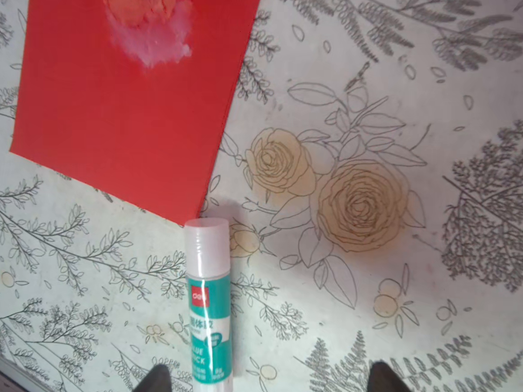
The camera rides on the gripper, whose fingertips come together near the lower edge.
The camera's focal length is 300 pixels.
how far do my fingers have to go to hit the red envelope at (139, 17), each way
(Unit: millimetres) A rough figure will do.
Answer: left 58 / up 100 / forward 93
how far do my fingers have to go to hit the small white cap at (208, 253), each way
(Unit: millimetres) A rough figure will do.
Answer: left 26 / up 17 / forward 44
